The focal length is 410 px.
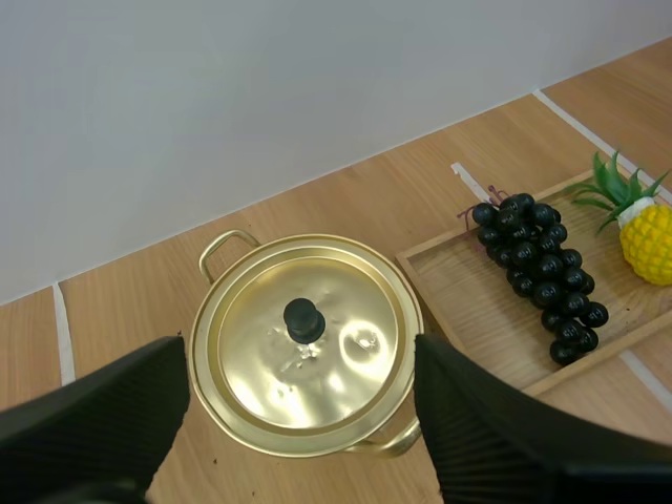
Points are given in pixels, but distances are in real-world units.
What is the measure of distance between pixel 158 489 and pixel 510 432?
13.50 inches

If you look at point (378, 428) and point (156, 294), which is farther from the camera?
point (156, 294)

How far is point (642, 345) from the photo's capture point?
0.341 m

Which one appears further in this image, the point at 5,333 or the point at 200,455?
the point at 5,333

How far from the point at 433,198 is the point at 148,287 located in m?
0.314

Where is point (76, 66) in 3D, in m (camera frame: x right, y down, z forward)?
(-0.186, -0.128, 0.281)

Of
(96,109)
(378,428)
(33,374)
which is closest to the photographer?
(378,428)

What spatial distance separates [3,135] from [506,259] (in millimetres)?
407

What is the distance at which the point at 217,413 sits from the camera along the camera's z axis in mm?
270

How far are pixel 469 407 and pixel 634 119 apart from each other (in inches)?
21.84

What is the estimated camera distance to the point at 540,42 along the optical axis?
0.462 meters

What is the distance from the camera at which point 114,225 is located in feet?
1.322

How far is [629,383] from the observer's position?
0.326m

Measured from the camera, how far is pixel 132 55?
0.957ft

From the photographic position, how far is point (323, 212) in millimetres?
449

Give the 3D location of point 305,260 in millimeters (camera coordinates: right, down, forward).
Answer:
(-31, 9, 333)

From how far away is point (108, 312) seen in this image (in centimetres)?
40.5

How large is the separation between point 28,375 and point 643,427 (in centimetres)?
52.5

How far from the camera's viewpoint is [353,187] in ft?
1.528

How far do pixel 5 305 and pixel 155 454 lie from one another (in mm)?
442

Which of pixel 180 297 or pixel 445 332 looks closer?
pixel 445 332

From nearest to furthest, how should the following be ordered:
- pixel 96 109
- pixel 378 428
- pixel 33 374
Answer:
pixel 378 428, pixel 96 109, pixel 33 374

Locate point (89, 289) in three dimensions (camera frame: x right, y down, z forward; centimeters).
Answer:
(-26.4, 4.2, 42.1)
